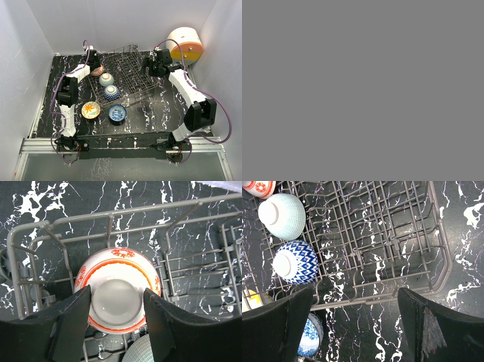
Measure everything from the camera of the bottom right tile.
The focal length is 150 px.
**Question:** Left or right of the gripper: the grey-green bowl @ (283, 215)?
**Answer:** Left.

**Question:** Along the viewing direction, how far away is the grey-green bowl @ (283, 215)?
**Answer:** About 322mm.

